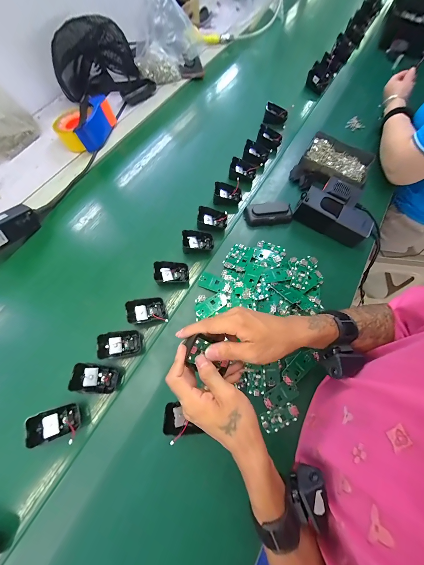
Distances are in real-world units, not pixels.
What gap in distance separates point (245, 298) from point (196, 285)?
101 mm

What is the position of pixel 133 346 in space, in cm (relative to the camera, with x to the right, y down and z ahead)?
(-14.2, 11.6, 40.6)

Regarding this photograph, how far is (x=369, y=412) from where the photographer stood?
9.90 inches

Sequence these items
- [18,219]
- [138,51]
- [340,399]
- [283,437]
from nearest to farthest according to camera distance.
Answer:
1. [340,399]
2. [283,437]
3. [18,219]
4. [138,51]

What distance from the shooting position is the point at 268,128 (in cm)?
60.9

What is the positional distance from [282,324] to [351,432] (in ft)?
0.474

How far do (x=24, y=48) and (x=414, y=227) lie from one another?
5.796 feet

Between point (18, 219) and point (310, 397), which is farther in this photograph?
point (18, 219)

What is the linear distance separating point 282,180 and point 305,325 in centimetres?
43.3

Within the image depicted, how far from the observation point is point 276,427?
14.61 inches

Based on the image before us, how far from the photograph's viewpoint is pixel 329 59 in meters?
0.747

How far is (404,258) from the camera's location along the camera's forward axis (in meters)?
0.799

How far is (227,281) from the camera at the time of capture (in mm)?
447

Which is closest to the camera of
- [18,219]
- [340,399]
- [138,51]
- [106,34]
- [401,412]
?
[401,412]

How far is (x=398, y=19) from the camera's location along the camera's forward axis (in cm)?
81.2

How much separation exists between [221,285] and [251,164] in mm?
335

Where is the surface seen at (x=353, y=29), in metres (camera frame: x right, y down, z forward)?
(0.534, -0.956, 0.844)

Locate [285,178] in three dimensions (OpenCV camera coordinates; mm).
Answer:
(196, -275, 592)

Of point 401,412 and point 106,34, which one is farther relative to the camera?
point 106,34

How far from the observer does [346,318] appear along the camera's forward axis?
32.7 centimetres

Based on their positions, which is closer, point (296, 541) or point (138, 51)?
point (296, 541)

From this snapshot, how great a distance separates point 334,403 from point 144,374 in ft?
0.992

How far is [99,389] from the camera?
37.3cm
